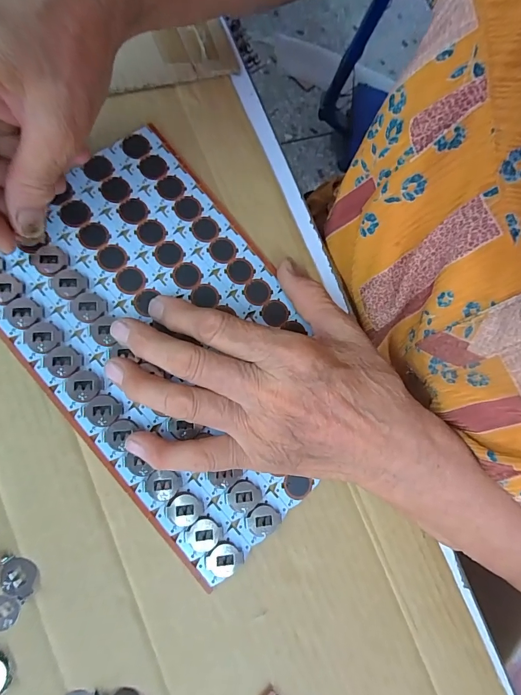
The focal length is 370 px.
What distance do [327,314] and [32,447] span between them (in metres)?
0.18

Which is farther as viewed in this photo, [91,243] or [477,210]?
[91,243]

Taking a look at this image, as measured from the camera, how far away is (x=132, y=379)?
19.5 centimetres

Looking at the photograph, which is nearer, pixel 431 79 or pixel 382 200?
pixel 431 79

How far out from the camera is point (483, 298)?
0.655 feet

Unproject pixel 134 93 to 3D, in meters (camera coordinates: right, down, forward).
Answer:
(-0.087, -0.174, 0.253)

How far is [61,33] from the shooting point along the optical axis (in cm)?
15.7

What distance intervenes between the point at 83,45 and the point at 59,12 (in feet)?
0.04

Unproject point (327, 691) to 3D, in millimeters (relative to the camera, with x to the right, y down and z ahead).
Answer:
(37, 196, 208)

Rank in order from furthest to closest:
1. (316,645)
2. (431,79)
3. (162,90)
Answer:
(162,90)
(316,645)
(431,79)

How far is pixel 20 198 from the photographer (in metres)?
0.19

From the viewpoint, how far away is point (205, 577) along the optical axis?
20.1cm

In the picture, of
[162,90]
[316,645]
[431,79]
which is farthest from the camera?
[162,90]

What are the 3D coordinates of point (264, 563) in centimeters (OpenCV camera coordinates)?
(0.2, 12.6, 21.3)

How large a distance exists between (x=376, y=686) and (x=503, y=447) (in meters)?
0.16

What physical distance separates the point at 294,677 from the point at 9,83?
32.8 centimetres

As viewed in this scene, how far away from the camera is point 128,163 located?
241mm

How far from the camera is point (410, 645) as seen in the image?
0.22m

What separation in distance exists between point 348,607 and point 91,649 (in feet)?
0.47

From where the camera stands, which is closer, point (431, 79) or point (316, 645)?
point (431, 79)

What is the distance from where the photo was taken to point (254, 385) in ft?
0.61

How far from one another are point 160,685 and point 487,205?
0.965 ft

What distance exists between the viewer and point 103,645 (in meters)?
0.19
